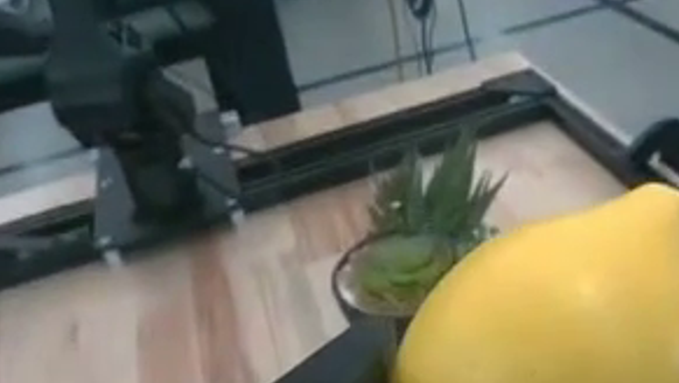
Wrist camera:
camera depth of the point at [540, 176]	652 mm
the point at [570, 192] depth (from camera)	620 mm
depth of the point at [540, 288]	75 mm
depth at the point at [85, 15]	604 mm
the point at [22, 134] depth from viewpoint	3154 mm
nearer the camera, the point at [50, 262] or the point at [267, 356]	The point at [267, 356]
